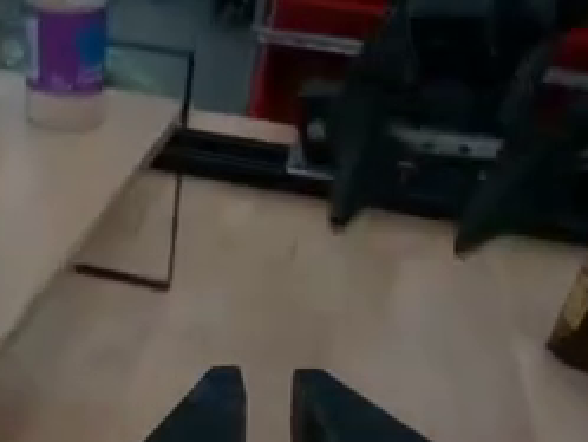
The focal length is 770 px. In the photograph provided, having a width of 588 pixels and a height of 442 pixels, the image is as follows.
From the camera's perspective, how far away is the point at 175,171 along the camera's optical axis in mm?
740

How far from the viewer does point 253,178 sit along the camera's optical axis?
0.74 metres

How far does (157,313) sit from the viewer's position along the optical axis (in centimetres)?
53.6

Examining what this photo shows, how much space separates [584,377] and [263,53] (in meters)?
1.59

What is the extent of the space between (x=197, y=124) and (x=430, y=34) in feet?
1.51

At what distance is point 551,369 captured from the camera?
0.56 meters

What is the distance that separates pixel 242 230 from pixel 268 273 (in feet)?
0.23

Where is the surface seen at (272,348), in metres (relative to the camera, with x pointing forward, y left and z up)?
(0.523, 0.016, -0.088)

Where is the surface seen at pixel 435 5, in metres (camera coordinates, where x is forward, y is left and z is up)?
(0.405, -0.069, 0.107)

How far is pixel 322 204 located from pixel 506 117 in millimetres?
335

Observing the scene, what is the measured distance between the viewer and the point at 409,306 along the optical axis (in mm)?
600

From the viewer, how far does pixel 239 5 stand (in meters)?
4.20

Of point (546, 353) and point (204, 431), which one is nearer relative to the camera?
point (204, 431)

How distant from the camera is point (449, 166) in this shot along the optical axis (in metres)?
0.44

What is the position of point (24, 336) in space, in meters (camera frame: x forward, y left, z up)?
(0.486, 0.179, -0.077)

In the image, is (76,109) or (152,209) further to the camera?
(152,209)

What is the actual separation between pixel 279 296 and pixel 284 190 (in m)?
0.18

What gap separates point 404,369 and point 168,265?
0.641 feet

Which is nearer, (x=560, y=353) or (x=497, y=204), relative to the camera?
(x=497, y=204)

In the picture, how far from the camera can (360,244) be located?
0.68 meters

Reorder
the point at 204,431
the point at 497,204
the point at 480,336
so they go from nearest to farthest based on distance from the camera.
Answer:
the point at 204,431, the point at 497,204, the point at 480,336

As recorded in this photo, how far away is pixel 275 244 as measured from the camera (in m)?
0.65

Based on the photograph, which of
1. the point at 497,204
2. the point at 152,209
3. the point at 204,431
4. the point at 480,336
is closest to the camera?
the point at 204,431
